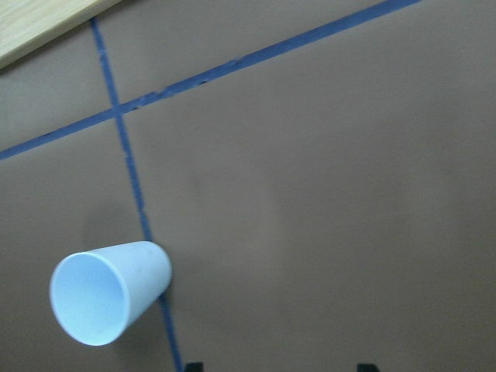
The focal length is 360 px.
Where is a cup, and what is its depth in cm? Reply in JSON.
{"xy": [104, 287], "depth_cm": 34.2}
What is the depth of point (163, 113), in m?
0.343
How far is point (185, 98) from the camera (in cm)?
33.5
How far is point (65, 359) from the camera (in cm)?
40.9
